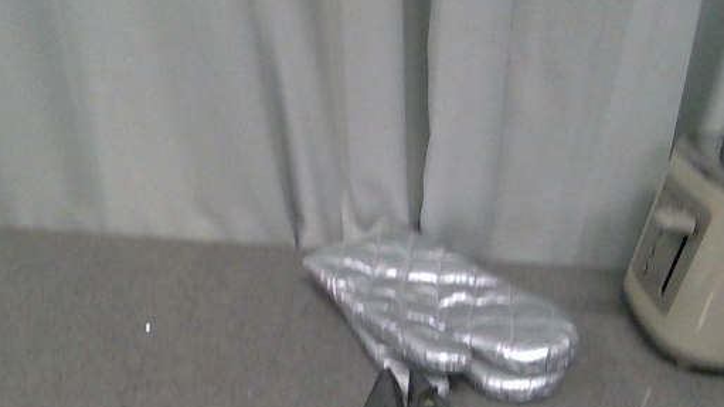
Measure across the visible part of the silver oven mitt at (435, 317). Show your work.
Actual size ~ 28.0 cm
Opposite edges: (309, 254), (558, 379)
Size in the image = sqrt((558 - 309)**2 + (379 - 254)**2) = 279 px
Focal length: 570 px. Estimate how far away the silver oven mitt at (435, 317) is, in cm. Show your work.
Distance = focal length * actual size / size in the image = 570 * 28.0 / 279 = 57.2 cm
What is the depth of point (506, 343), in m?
0.492
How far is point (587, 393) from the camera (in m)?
0.512
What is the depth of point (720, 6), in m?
0.538
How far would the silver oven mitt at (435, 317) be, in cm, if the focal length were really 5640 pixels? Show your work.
Distance = focal length * actual size / size in the image = 5640 * 28.0 / 279 = 566.0 cm
